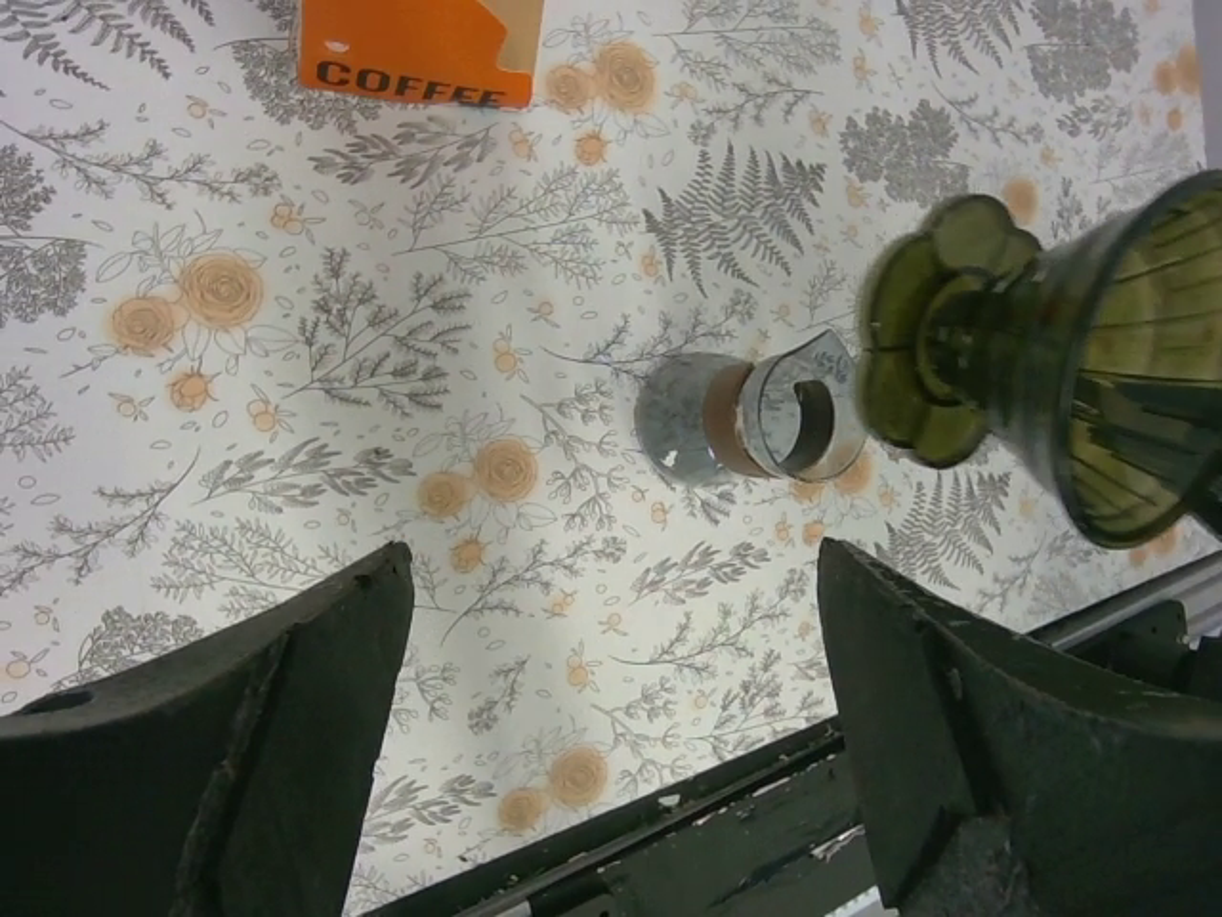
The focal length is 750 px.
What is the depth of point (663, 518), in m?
0.499
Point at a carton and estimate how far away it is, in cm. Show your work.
Pixel: (461, 52)
Edge pixels: (298, 53), (535, 53)
Span in pixels = 535 - 298 = 237 px
True span ≈ 12.9 cm
Distance from the camera = focal length * true span / span in pixels = 750 * 12.9 / 237 = 40.8 cm
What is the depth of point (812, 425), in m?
0.371
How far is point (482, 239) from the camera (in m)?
0.448
